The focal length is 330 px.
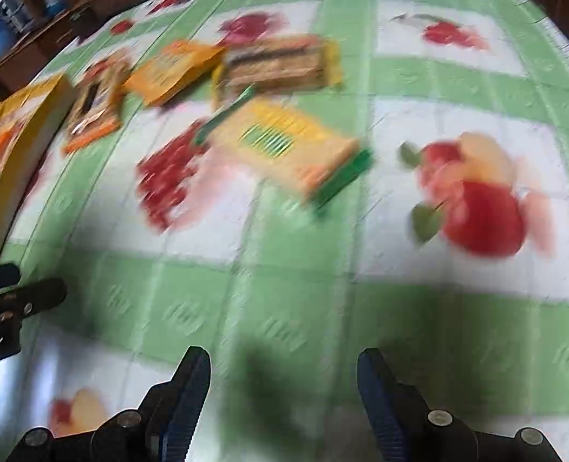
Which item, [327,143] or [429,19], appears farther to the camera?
[429,19]

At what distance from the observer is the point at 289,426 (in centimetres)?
12.5

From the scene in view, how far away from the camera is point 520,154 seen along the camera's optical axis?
0.170 metres

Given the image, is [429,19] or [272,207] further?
[429,19]

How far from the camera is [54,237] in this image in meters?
0.214

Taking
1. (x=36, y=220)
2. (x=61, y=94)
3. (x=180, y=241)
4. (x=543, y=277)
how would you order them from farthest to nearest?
1. (x=61, y=94)
2. (x=36, y=220)
3. (x=180, y=241)
4. (x=543, y=277)

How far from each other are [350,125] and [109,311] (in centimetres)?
18.4

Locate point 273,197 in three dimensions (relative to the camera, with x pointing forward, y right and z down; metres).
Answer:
(0.185, -0.006, -0.019)

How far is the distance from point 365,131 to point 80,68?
43.9cm

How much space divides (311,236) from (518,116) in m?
0.178

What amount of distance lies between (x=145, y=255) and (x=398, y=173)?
5.97 inches

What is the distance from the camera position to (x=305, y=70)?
0.213 metres

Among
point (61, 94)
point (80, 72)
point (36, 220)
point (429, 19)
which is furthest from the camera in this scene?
point (80, 72)

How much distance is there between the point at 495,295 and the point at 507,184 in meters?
0.070

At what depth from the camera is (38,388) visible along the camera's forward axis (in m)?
0.155

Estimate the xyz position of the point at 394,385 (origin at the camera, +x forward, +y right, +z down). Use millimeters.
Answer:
(85, 32, 44)

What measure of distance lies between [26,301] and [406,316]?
0.188 meters

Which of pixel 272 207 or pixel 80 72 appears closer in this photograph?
pixel 272 207

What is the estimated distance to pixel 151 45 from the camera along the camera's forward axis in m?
0.344

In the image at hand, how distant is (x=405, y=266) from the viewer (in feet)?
0.494

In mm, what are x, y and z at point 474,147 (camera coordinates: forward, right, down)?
(177, 116, -54)

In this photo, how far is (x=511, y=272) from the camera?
137mm

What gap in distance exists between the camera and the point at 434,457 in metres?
0.058
